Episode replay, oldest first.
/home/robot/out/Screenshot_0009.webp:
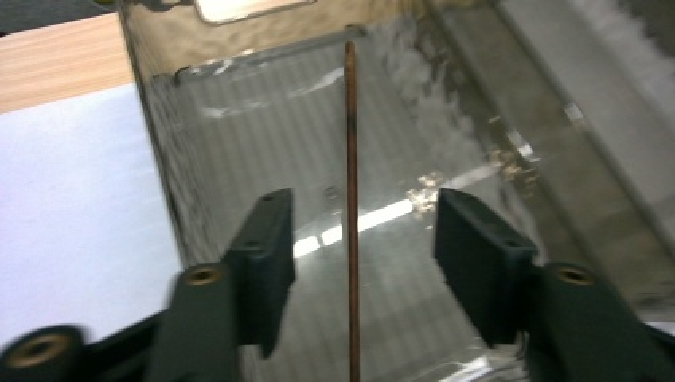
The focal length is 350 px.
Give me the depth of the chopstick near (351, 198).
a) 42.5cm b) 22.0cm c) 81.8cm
b)
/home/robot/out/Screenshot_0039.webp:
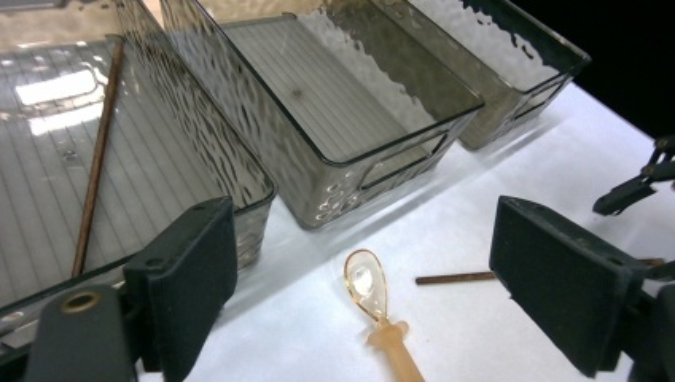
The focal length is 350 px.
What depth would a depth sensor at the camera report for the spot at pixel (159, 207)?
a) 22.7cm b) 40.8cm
a)
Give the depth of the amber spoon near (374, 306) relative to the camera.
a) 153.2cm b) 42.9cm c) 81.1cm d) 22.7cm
d)
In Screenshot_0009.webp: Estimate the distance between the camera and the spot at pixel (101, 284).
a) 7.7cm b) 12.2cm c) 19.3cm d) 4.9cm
c)
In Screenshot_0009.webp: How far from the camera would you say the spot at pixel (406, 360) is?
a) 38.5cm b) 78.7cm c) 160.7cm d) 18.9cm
d)
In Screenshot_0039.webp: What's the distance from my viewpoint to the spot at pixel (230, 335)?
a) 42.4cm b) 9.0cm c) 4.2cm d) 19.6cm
d)
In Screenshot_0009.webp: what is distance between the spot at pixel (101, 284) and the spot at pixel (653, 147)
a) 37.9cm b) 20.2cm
a)
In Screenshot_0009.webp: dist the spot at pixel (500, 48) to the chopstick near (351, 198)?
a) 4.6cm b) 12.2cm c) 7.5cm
b)
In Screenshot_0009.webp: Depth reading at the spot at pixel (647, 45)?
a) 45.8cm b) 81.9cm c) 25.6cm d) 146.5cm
c)
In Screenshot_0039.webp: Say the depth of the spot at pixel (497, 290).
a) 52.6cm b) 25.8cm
b)
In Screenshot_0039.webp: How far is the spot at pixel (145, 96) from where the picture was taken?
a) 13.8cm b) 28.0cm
b)
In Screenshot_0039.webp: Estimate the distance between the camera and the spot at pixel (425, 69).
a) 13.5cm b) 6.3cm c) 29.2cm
c)
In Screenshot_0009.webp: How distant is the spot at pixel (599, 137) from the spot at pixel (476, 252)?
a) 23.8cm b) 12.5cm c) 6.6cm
a)
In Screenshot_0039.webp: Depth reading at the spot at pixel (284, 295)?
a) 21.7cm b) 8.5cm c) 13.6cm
a)
